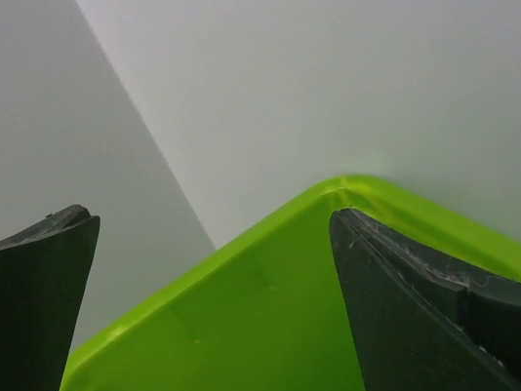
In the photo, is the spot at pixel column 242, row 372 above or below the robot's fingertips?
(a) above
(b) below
b

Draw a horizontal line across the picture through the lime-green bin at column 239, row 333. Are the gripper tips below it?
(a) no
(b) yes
a

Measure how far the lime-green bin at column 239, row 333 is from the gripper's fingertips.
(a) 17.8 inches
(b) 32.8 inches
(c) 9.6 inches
c

